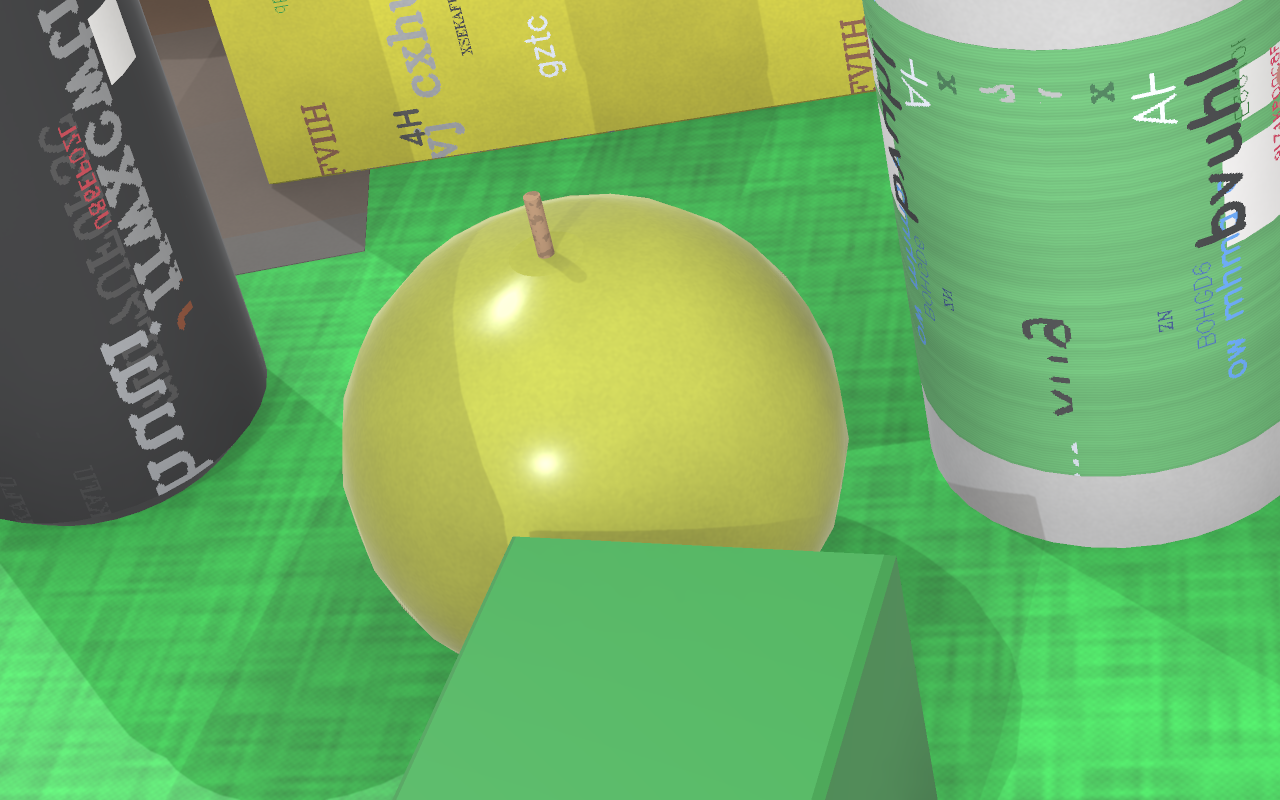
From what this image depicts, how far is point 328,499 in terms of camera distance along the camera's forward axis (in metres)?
0.454

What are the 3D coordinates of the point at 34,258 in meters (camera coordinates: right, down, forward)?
(-0.099, -0.023, 0.420)

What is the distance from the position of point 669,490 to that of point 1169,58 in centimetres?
9.1

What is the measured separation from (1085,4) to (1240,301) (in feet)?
0.196

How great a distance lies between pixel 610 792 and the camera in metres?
0.310

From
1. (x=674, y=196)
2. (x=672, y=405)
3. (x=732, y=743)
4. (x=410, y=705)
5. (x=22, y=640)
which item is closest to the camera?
(x=732, y=743)

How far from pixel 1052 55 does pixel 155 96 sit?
16.0 cm

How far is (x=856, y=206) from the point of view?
49.4cm

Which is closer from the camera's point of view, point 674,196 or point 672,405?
point 672,405

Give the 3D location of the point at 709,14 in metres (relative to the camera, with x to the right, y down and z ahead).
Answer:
(0.014, -0.077, 0.514)

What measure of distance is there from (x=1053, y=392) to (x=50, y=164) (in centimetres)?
16.4

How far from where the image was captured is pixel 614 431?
356 millimetres

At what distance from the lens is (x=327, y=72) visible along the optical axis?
523 mm

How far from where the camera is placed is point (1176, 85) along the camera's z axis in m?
0.354

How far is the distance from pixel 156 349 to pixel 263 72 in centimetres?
10.1

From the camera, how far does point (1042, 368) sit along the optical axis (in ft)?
1.271

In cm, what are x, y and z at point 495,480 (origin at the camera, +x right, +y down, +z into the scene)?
(-2.0, 1.1, 35.8)

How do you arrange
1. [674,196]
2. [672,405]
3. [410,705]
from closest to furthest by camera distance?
[672,405]
[410,705]
[674,196]

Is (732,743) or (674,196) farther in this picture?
(674,196)

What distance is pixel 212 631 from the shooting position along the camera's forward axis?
1.416 feet

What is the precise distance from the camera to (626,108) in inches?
20.77

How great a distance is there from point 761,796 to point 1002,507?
0.120m

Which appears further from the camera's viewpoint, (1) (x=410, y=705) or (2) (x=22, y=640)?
(2) (x=22, y=640)
